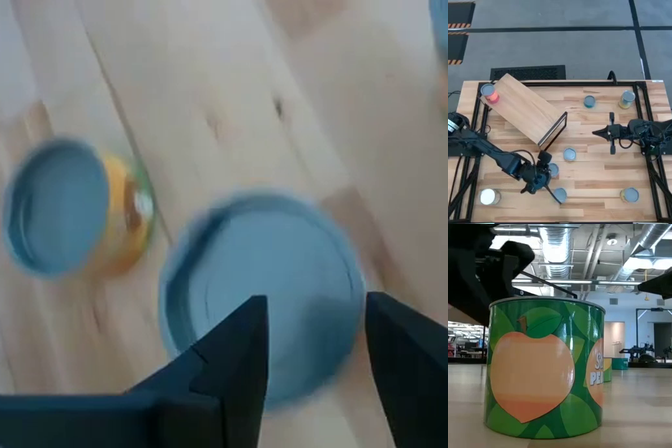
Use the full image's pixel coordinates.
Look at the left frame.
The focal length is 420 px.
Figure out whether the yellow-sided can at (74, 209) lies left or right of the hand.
left
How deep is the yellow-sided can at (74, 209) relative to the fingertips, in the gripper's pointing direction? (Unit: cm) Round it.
9 cm
